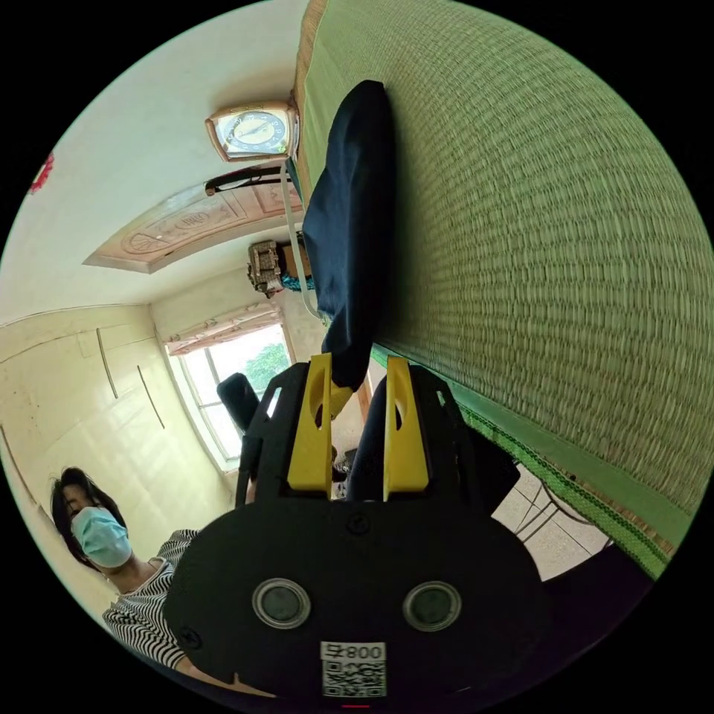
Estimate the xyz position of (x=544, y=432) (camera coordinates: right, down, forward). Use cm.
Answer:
(10.8, 4.1, 9.4)

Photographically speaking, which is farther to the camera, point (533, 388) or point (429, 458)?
point (533, 388)

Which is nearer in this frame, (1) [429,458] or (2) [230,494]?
(1) [429,458]

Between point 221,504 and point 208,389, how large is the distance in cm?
278.7

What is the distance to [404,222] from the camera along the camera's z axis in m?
0.193

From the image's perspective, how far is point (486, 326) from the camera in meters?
0.131

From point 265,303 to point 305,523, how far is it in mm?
3946

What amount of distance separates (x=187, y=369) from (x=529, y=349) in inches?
204.61

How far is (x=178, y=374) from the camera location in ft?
11.506

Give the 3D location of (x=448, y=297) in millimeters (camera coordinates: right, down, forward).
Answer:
(71, -55, 164)

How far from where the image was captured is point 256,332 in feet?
11.683

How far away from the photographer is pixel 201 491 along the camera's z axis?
321.6 cm

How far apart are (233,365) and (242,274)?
1802 mm

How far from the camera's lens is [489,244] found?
10.8cm

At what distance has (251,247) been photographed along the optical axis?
2381mm

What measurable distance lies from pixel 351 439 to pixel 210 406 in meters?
3.280

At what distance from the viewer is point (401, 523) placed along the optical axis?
45 millimetres

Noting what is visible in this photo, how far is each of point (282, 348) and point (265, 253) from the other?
193.3cm

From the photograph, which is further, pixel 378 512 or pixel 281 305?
pixel 281 305

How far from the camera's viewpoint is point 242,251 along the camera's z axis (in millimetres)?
2543

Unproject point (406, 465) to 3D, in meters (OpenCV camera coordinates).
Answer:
(0.015, 0.035, 0.067)

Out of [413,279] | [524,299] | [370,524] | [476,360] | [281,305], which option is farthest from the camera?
[281,305]

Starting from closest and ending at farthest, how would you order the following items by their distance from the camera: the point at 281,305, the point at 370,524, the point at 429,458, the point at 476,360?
1. the point at 370,524
2. the point at 429,458
3. the point at 476,360
4. the point at 281,305
